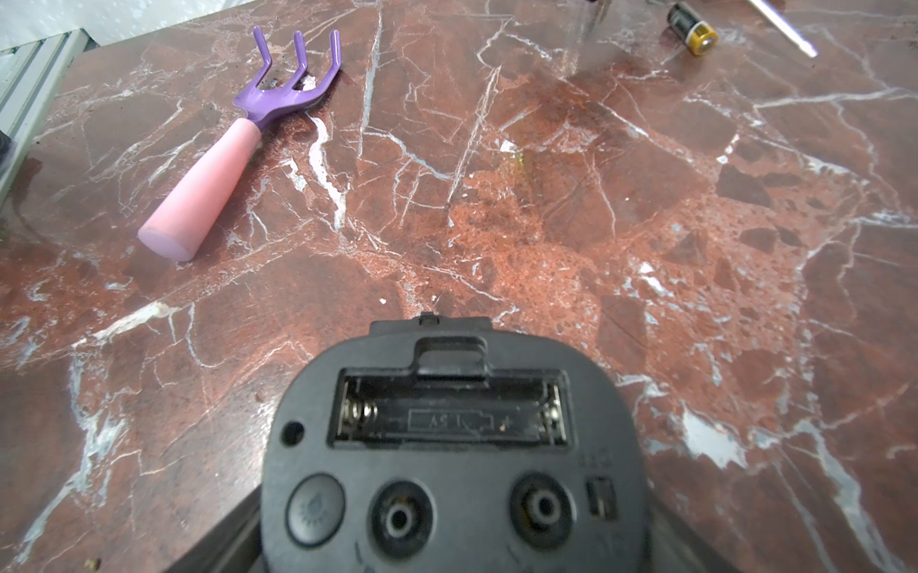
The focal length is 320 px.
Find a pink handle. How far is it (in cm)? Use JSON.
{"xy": [173, 231], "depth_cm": 17.3}
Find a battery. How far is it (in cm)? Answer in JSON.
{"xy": [693, 30], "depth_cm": 23.2}
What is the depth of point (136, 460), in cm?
13.6
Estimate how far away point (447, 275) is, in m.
0.164
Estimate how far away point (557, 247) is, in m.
0.165
